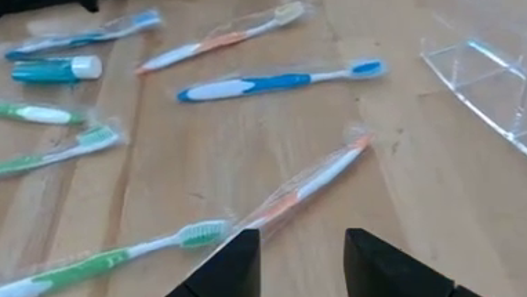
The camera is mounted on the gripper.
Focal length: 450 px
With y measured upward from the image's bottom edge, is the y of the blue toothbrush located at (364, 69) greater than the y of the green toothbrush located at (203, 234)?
Yes.
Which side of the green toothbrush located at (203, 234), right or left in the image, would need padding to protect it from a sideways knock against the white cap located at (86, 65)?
Left.
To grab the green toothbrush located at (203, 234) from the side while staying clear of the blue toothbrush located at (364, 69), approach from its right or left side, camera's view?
Left.
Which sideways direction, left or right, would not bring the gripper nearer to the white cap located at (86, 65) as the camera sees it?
Right.
